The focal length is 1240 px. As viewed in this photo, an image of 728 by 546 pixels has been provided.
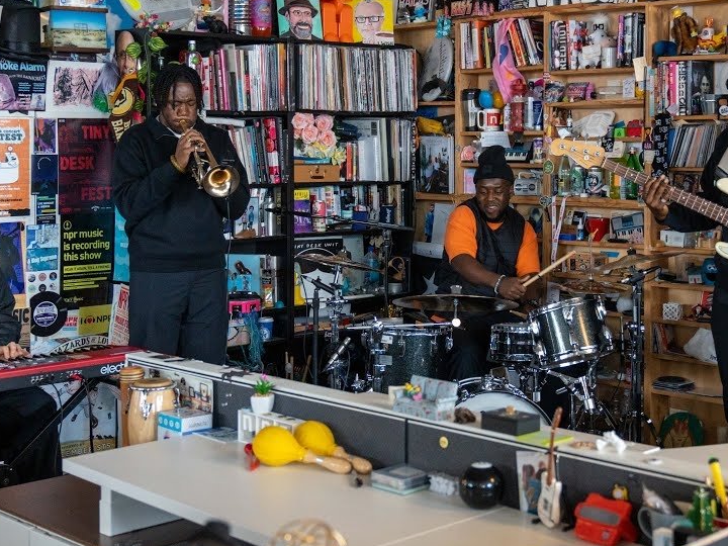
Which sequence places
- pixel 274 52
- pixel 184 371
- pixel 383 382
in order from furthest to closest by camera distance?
pixel 274 52 > pixel 383 382 > pixel 184 371

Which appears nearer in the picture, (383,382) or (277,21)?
(383,382)

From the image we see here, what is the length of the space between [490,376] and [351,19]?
2.57 metres

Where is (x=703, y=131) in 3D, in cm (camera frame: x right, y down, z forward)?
(160, -66, 576)

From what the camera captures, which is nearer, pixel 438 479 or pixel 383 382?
pixel 438 479

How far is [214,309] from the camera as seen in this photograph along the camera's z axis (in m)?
5.12

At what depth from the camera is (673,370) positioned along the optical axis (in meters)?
6.10

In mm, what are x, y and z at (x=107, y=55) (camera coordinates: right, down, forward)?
(-1152, -982, 5708)

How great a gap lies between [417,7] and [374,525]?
508cm

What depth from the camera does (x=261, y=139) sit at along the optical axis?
21.0ft

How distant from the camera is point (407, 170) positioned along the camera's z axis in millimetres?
7051

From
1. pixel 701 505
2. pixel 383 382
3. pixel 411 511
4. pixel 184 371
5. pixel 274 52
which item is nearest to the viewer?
pixel 701 505

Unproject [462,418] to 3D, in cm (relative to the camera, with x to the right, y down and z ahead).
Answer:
(22, 33, 278)

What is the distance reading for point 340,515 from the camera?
257 cm

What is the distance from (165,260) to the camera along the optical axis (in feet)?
16.5

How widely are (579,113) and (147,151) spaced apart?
249 cm

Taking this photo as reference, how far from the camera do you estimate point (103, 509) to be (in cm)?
291

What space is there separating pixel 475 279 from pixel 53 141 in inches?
76.9

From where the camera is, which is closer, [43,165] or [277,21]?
[43,165]

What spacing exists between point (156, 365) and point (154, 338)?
1448 millimetres

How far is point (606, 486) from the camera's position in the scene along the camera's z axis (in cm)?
240

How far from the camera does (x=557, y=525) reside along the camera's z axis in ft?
8.04

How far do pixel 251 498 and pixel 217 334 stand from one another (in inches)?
97.7
